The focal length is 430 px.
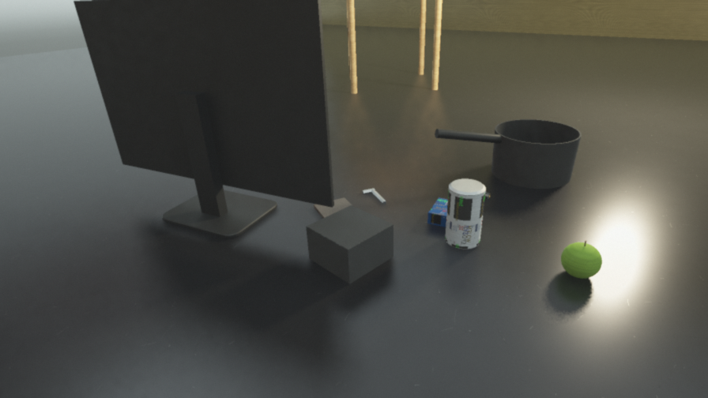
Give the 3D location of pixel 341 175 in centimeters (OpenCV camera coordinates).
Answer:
(-3.3, -6.3, 115.3)

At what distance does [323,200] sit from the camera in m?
0.83

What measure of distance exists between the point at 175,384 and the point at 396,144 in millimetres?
967

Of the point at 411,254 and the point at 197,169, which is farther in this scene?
the point at 197,169

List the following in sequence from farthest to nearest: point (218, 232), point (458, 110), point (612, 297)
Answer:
point (458, 110), point (218, 232), point (612, 297)

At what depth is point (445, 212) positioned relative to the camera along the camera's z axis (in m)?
0.89

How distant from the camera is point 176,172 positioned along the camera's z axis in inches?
39.09

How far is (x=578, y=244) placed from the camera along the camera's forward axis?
0.72 metres

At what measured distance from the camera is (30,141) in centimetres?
152.8

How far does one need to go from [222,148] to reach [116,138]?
0.34 m

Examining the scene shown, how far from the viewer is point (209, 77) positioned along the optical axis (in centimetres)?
82.7

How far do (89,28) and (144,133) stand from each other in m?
0.24

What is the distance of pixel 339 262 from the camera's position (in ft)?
2.41

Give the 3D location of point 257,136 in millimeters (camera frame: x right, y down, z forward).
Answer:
(-189, -123, 834)

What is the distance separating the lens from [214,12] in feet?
2.48

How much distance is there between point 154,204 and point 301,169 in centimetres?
44.7

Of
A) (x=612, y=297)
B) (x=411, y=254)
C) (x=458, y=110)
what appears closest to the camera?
(x=612, y=297)

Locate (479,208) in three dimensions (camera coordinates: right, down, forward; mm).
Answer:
(228, 18, 777)

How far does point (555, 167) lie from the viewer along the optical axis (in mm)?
1011

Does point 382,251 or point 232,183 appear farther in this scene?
point 232,183

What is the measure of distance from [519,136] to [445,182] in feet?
0.89

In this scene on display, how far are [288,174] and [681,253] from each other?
29.16 inches

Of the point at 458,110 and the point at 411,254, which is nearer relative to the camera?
the point at 411,254
